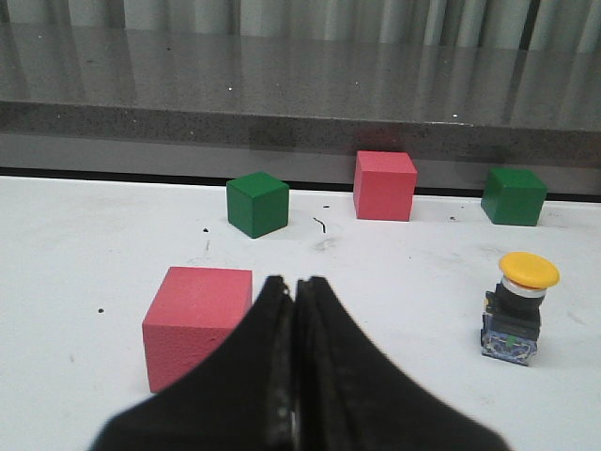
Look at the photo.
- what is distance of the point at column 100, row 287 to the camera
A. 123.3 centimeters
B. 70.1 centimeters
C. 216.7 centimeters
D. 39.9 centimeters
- D
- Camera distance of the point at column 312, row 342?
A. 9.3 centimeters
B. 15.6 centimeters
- A
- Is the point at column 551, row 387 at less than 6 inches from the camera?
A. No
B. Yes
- A
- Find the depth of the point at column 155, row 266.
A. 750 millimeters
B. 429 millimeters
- B
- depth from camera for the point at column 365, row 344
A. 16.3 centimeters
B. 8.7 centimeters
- B
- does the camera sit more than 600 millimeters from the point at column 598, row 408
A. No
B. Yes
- A
